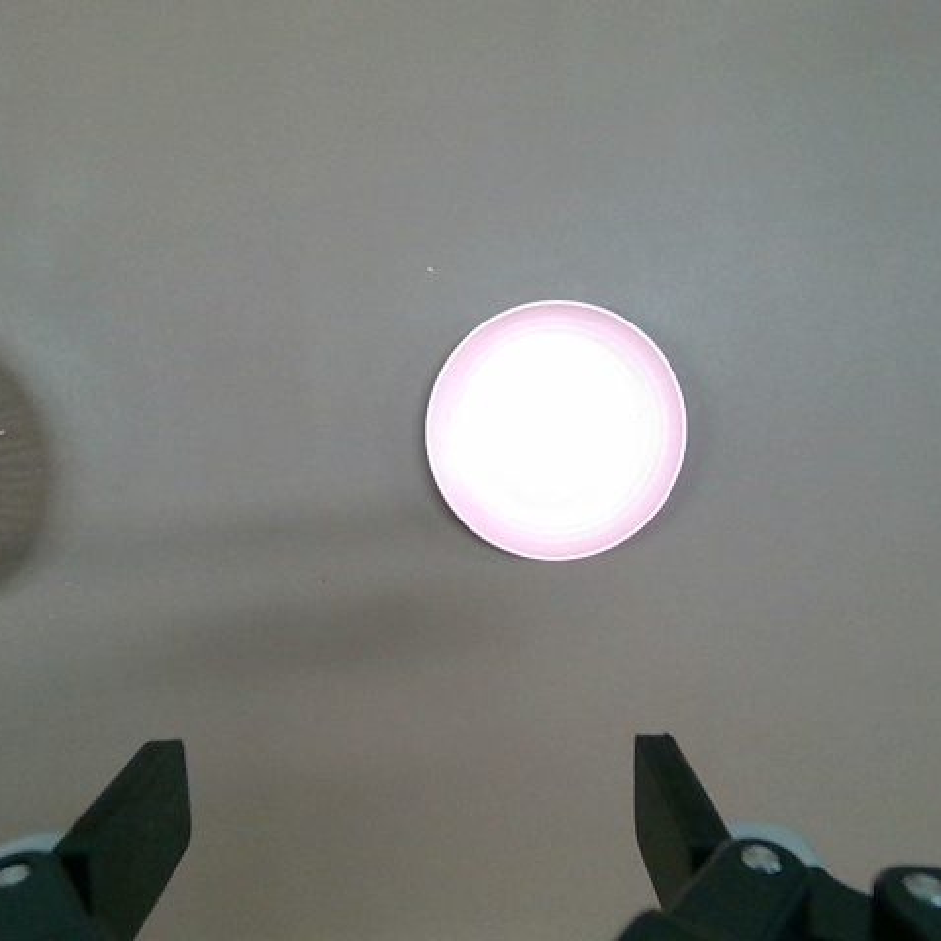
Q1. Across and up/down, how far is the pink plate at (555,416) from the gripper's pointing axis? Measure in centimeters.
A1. 8.8 centimetres to the right, 5.4 centimetres up

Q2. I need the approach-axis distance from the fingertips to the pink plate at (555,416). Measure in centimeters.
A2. approximately 43.8 centimetres

